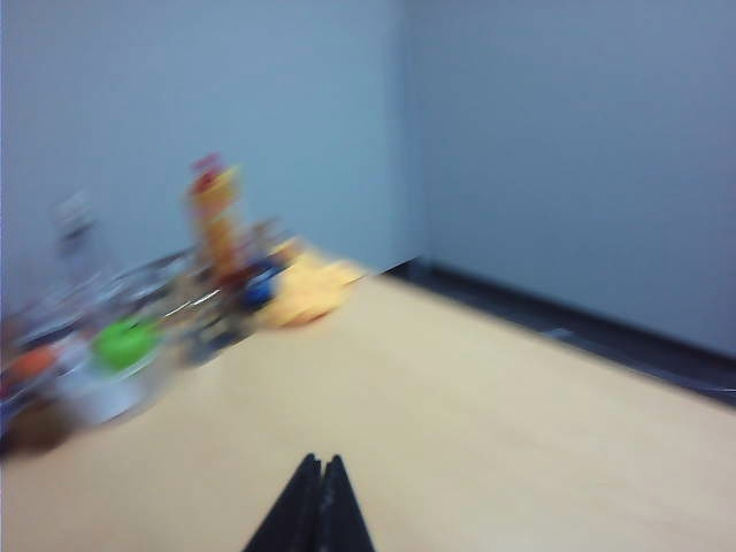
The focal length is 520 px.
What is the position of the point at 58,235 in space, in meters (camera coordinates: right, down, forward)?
(-0.766, -0.095, 1.272)

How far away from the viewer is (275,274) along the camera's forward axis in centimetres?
95.4

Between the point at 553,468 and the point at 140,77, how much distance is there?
1.307 meters

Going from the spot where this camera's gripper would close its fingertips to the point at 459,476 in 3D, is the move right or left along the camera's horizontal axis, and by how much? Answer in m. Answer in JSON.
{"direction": "right", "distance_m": 0.100}

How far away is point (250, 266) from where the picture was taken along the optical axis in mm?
946

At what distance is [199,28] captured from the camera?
1411 millimetres

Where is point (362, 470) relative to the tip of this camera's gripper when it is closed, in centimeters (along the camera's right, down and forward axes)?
(-0.4, 18.6, 49.8)

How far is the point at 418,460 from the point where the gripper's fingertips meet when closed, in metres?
0.533

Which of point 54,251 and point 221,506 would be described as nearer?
point 221,506

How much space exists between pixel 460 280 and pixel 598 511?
200.1 cm

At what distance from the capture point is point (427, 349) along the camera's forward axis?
2.618ft

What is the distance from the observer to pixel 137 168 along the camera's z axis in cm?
138.5

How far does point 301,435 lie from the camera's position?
665mm

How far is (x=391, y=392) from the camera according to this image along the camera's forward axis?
716 mm

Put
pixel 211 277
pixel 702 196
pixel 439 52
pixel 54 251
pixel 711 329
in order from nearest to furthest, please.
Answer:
pixel 211 277 → pixel 54 251 → pixel 702 196 → pixel 711 329 → pixel 439 52

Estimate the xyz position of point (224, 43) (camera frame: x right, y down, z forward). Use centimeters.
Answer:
(-42.1, -65.1, 147.9)

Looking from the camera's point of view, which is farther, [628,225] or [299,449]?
[628,225]

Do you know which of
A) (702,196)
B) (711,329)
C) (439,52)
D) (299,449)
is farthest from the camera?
(439,52)

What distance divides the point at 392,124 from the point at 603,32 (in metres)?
0.813

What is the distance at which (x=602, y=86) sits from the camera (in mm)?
1714

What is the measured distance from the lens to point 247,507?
0.572m

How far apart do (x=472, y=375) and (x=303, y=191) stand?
1.274 m

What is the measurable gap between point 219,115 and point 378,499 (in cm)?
128.2

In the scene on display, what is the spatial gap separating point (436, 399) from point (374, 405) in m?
0.083

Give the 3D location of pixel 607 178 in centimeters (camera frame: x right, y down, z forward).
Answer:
(80.8, -33.1, 182.1)

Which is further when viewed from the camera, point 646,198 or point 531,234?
point 531,234

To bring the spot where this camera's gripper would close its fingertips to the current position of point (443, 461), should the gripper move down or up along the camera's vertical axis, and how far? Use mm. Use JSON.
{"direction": "down", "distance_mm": 173}
